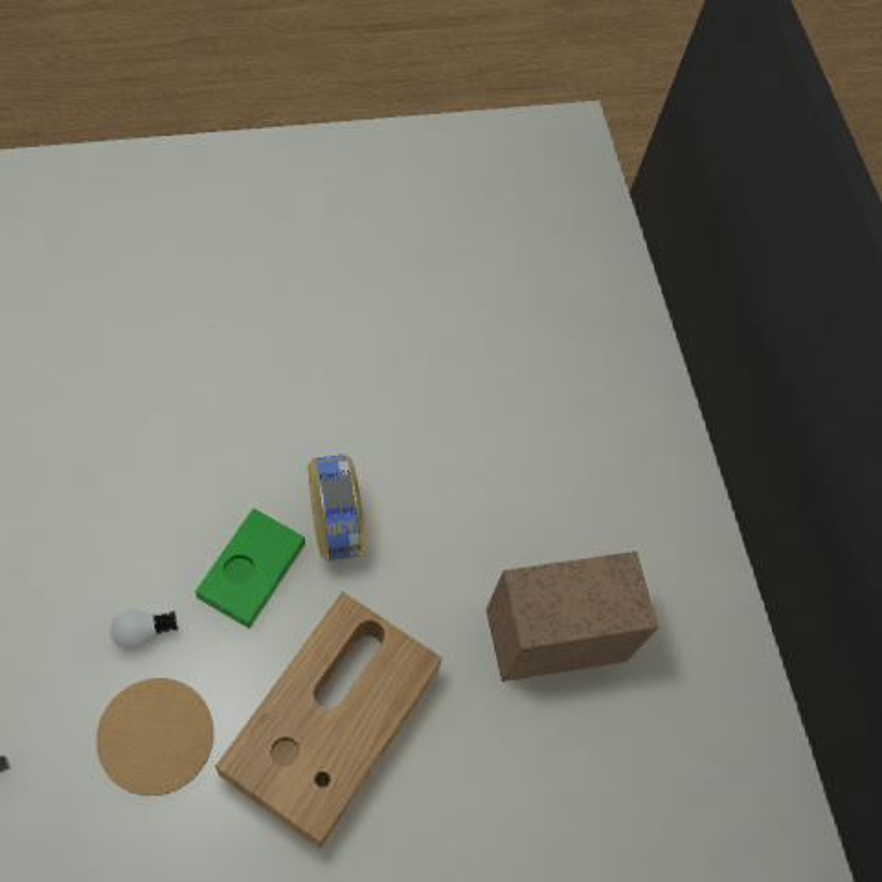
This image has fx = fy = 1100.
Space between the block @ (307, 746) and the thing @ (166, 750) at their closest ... 14 millimetres
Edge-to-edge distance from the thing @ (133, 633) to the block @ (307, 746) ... 94 millimetres
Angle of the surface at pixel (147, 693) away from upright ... 90°
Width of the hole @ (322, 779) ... 12 millimetres
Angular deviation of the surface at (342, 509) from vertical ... 64°
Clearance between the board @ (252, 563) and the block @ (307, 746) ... 51 millimetres
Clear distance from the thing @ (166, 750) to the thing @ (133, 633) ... 25 millimetres
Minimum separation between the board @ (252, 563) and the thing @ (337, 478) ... 10 millimetres
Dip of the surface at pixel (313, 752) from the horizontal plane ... 0°
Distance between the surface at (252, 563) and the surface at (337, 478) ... 109 millimetres
